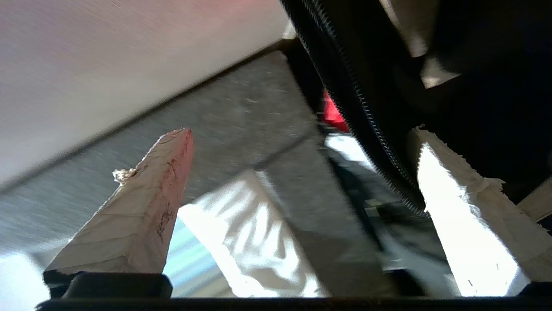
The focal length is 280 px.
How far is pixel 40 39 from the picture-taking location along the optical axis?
0.217 metres

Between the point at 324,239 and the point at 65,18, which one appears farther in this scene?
the point at 324,239

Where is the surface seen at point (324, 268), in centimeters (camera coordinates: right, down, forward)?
(14.9, 35.1, 88.0)

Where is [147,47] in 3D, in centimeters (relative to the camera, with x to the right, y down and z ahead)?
(-16.0, -13.4, 33.8)

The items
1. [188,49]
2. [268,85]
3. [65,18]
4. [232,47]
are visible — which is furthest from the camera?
[268,85]

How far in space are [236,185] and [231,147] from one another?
123 mm

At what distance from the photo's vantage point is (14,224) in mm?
755

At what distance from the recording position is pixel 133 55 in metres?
0.340

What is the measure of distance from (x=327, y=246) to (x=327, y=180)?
214 mm

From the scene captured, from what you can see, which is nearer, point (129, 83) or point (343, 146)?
point (343, 146)

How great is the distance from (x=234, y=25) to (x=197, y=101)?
1.105 ft

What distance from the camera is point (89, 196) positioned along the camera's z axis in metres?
0.756

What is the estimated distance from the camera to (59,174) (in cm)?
74.0

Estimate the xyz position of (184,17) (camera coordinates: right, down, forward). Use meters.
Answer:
(-0.106, -0.158, 0.313)

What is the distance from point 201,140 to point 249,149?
0.131 m

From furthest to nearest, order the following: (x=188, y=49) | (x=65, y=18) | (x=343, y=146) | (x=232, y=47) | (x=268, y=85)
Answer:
(x=268, y=85) → (x=232, y=47) → (x=188, y=49) → (x=343, y=146) → (x=65, y=18)

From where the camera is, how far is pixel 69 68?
11.28 inches

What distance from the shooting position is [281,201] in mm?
831

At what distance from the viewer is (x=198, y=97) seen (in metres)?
0.734

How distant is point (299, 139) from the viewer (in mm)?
799

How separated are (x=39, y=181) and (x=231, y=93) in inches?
22.48

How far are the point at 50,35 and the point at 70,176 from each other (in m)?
0.664

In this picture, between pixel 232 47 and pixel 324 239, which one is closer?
pixel 232 47
